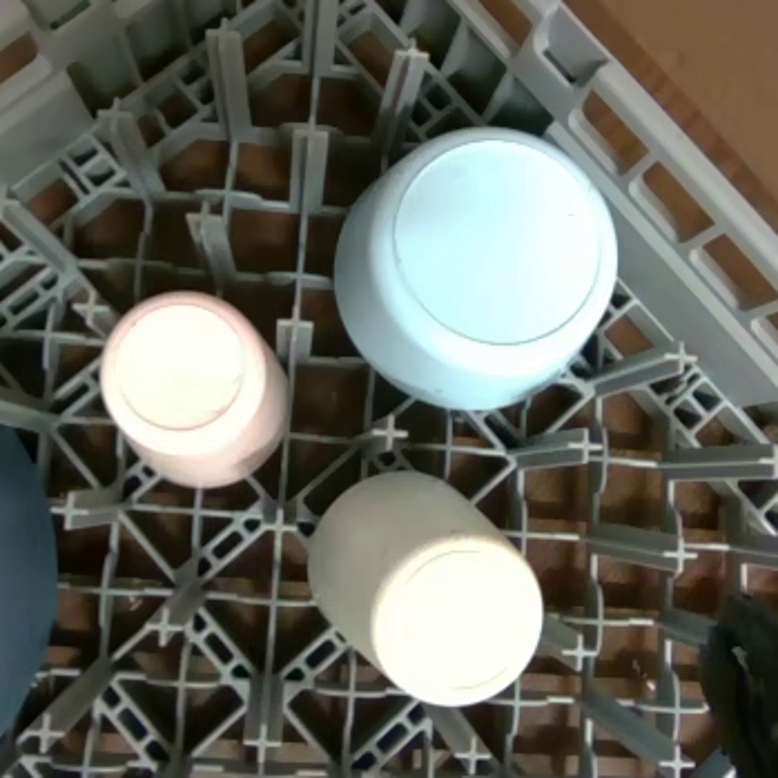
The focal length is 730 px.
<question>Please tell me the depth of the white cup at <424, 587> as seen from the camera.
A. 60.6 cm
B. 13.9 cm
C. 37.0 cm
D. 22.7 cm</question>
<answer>D</answer>
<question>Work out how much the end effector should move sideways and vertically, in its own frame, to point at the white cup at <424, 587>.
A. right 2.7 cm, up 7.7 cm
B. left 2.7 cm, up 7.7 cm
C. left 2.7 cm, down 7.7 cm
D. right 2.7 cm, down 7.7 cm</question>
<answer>D</answer>
